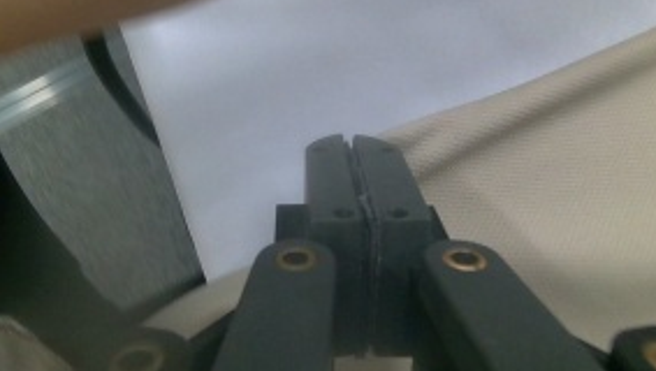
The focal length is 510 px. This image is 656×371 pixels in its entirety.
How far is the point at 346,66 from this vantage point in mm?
173

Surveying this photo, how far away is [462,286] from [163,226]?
932 millimetres

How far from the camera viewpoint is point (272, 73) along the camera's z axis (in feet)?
0.576

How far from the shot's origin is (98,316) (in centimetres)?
35.1

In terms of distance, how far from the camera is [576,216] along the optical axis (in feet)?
0.463

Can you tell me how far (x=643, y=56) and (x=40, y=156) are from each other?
1.135m

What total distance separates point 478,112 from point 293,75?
63 mm

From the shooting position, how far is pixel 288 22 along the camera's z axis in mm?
185

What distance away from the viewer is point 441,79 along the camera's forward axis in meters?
0.165

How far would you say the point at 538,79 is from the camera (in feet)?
0.523

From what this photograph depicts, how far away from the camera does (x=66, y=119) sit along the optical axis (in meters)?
1.080

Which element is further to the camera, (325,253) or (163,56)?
(163,56)

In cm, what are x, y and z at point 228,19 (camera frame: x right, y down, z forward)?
(-3.9, -6.4, 19.0)

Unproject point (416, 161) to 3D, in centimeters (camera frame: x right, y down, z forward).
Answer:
(2.5, -0.7, 14.6)

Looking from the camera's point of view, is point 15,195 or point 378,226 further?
point 15,195

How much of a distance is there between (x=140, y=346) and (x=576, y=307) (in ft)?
0.363

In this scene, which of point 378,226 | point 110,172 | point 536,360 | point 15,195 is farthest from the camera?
point 110,172

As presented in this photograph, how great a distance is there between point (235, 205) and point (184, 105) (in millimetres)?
45

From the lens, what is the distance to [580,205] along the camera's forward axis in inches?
5.61

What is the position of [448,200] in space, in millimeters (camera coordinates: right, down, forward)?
(33, 4, 140)

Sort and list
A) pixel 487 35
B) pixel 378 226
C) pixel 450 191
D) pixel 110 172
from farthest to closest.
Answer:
1. pixel 110 172
2. pixel 487 35
3. pixel 450 191
4. pixel 378 226

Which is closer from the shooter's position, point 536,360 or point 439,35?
point 536,360
